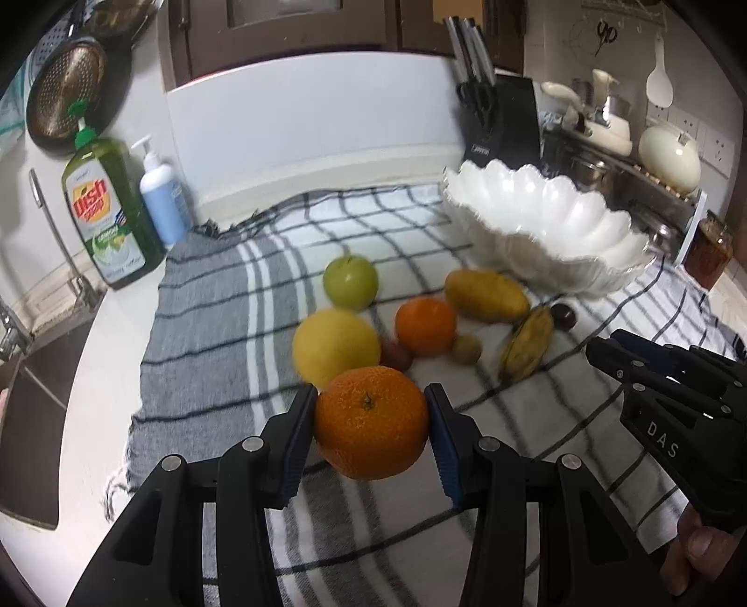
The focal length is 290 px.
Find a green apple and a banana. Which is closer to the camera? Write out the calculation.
Green apple: pixel (351, 277), depth ~ 22.7 cm
Banana: pixel (527, 346), depth ~ 18.5 cm
Depths: 18.5 < 22.7
Closer: banana
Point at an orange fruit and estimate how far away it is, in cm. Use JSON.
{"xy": [369, 413], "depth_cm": 9.4}
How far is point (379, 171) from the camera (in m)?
0.473
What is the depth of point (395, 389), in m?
0.102
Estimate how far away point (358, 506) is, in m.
0.141
